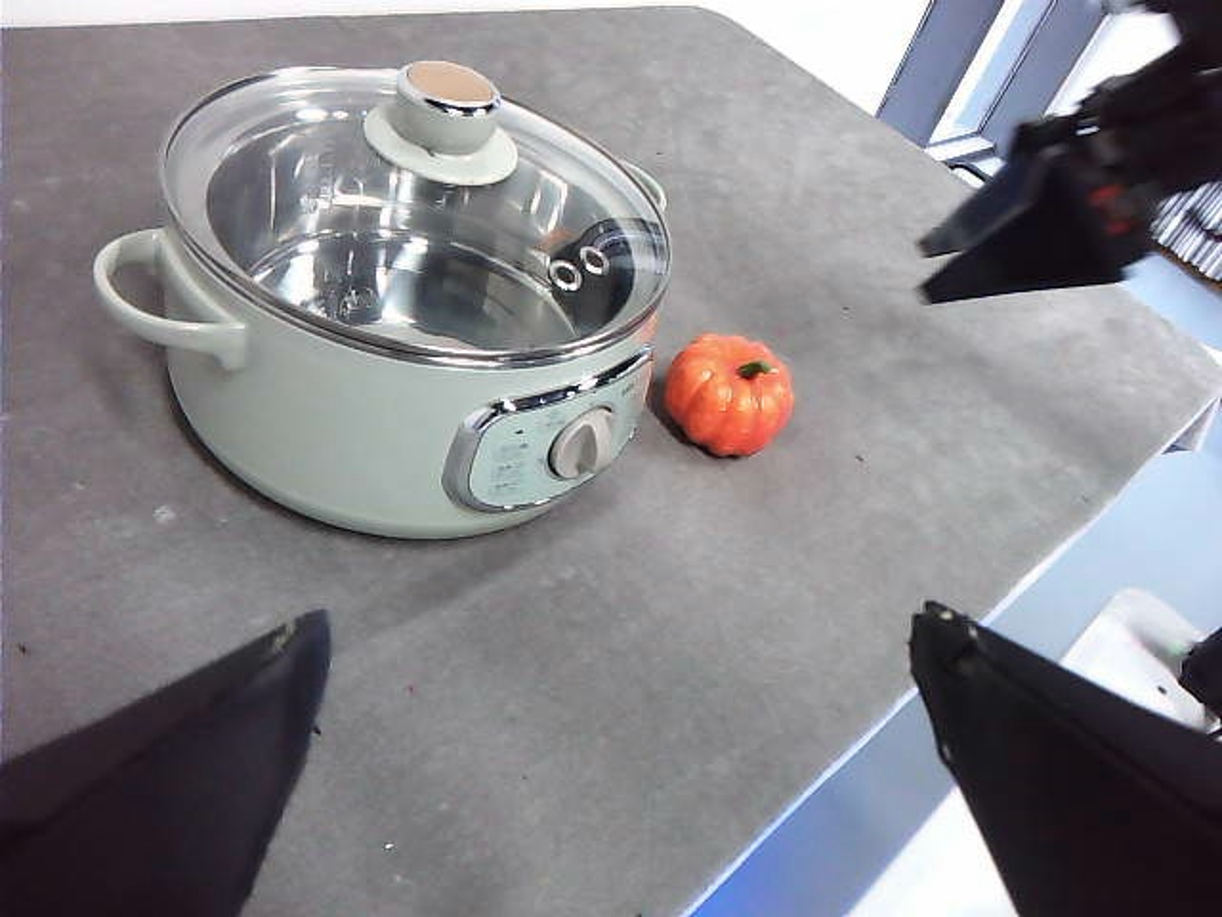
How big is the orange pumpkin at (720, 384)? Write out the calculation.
Real size ≈ 7.9 cm
Opposite edges: (684, 348), (772, 436)
Size in pixels = √((772 - 684)² + (436 - 348)²) = 124 px
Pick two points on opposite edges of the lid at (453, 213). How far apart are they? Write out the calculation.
Real size ≈ 24.5 cm
Opposite edges: (170, 213), (659, 213)
Size in pixels = 659 - 170 = 489 px
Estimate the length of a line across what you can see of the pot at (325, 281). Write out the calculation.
Real size ≈ 24.3 cm
Opposite edges: (163, 160), (629, 437)
Size in pixels = √((629 - 163)² + (437 - 160)²) = 542 px
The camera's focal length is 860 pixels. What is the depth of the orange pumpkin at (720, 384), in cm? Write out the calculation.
Depth = focal length × real size / size in pixels = 860 × 7.9 / 124 = 54.8 cm
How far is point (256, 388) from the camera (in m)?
0.373
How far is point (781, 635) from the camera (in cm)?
47.3
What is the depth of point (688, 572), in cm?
48.8
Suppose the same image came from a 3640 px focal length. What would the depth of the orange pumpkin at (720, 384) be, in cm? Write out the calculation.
Depth = focal length × real size / size in pixels = 3640 × 7.9 / 124 = 231.9 cm
